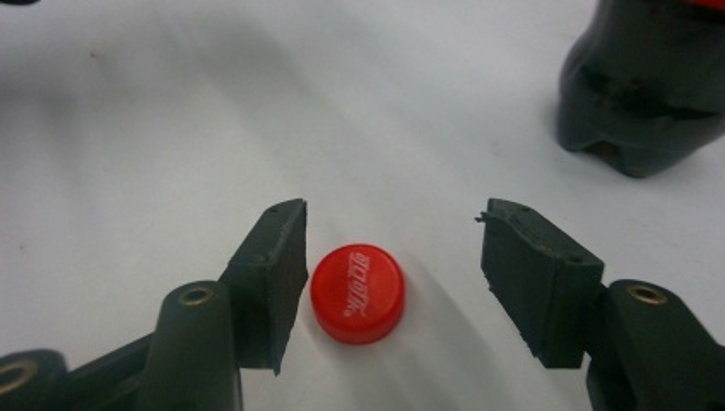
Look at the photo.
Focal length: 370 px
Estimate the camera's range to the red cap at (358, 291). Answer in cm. 11.5 cm
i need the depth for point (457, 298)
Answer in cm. 12.2 cm
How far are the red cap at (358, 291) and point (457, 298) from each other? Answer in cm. 3.4 cm
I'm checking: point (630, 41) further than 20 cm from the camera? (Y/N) N
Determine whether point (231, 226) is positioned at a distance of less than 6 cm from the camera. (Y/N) N
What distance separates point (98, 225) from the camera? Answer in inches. 5.9 in
